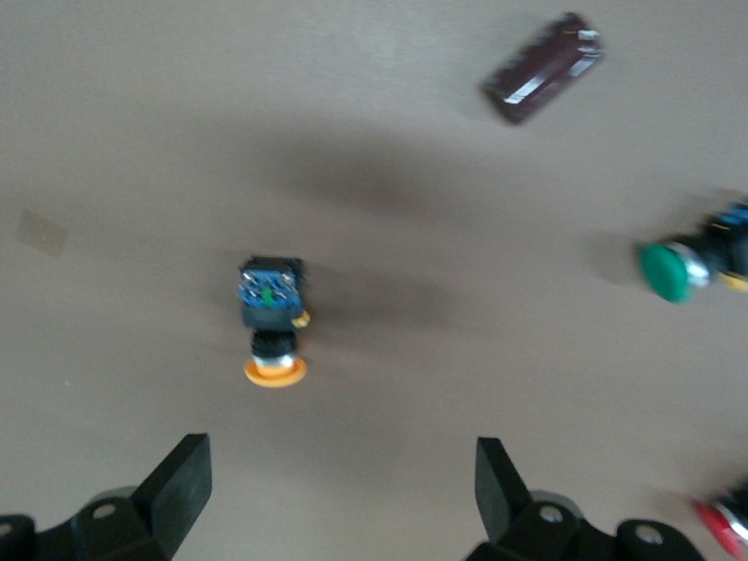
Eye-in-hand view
### Forward gap along the approach axis between gripper tips and the green button seen at (666,274)? I need it in mm.
roughly 107 mm

### quick check: the green button seen at (666,274) left or right of the tool tip
right

### In the wrist cam view, is the green button seen at (666,274) up or down from where the gripper points, and by how much? I need it in mm.
52 mm up

